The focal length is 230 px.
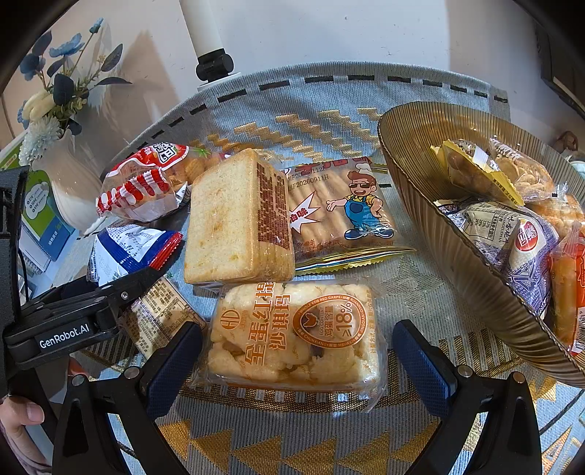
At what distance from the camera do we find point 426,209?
0.214 ft

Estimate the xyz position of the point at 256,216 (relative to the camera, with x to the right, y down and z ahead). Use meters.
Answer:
(-0.018, -0.019, 0.104)

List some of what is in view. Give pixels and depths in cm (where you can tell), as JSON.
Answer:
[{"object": "brown ribbed bowl", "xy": [468, 249], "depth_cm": 5.0}, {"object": "cartoon biscuit pack", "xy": [340, 212], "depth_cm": 12.3}, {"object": "toast pack", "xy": [234, 219], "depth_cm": 10.6}, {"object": "white lamp post", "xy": [208, 44]}, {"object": "small brown printed pack", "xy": [161, 322], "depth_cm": 11.3}, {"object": "orange egg-cake pack", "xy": [296, 333], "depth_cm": 8.5}]

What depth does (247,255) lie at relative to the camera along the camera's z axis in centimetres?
9.9

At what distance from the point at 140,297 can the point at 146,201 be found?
0.076 meters

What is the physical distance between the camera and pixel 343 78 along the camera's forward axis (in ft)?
0.495

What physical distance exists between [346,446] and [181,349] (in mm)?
88

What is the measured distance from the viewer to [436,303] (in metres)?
0.109

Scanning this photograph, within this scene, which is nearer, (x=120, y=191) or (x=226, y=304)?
(x=226, y=304)

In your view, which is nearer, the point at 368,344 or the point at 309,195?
the point at 368,344

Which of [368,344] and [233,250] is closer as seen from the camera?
[368,344]

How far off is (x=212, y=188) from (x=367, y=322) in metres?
0.108

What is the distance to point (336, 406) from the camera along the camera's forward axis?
0.089 m

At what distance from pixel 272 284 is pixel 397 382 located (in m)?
0.079

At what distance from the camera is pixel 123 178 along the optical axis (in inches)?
5.14

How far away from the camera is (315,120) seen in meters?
0.180

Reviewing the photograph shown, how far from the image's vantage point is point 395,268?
0.428ft

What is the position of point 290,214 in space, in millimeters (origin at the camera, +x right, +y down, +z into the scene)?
(-2, -25, 134)
